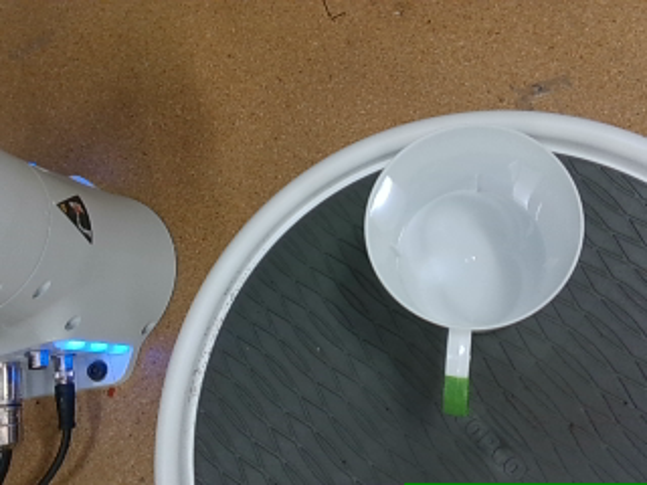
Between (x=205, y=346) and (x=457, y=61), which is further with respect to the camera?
(x=457, y=61)

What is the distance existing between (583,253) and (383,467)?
0.431 feet

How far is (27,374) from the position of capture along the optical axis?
1.607ft

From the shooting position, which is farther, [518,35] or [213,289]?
[518,35]

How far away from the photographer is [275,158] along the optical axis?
0.52m

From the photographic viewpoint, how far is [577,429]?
10.35 inches

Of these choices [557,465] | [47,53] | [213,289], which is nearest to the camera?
[557,465]

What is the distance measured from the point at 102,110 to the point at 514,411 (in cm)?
45.8

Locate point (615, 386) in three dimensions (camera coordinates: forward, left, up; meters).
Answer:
(0.264, -0.119, -0.061)

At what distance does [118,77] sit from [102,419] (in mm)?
302

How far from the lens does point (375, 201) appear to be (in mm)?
223

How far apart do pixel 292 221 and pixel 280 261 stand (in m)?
0.02

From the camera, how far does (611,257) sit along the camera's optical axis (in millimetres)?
276

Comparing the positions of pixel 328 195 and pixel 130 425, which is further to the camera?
pixel 130 425

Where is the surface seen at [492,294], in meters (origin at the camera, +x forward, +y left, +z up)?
(0.274, -0.070, -0.023)

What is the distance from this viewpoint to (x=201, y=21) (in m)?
0.57

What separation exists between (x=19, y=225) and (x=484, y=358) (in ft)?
0.88

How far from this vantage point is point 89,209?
43.6cm

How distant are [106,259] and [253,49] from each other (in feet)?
0.76

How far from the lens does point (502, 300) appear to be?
0.893 feet

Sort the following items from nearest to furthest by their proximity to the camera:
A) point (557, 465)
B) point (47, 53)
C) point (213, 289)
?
point (557, 465), point (213, 289), point (47, 53)

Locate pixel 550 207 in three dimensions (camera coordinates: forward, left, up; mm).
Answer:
(240, -84, 13)

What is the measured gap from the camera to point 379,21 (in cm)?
53.1
